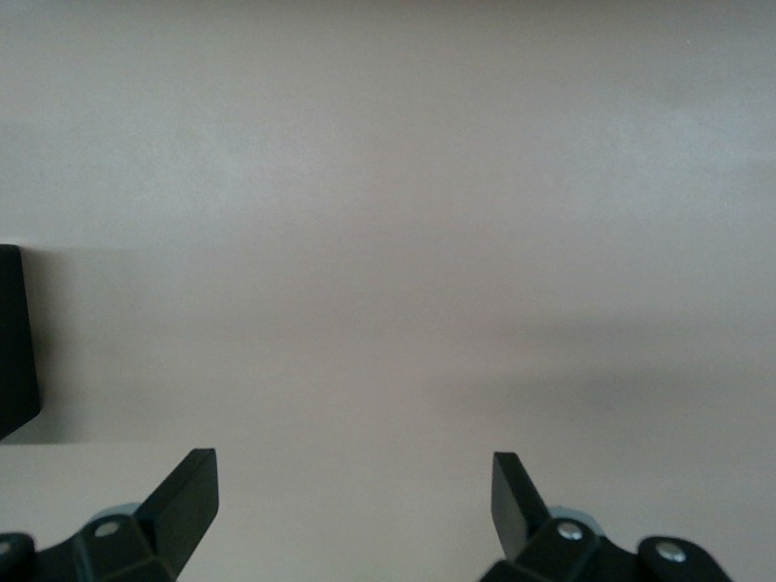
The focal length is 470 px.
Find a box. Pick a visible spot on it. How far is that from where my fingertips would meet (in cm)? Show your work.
Where the fingertips would meet: pixel (360, 463), depth ≈ 16.4 cm
Box: pixel (12, 340), depth ≈ 54.6 cm
Forward = object depth − fingertip depth = 54.6 − 16.4 = 38.2 cm
Right of the fingertips ≈ -43.4 cm
Down from the fingertips ≈ -0.4 cm
Distance = √(forward² + right² + down²) = √(38.2² + (-43.4)² + (-0.4)²) = 57.8 cm
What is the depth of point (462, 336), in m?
0.58
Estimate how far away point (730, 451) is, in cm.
60.0
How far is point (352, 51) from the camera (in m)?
0.54
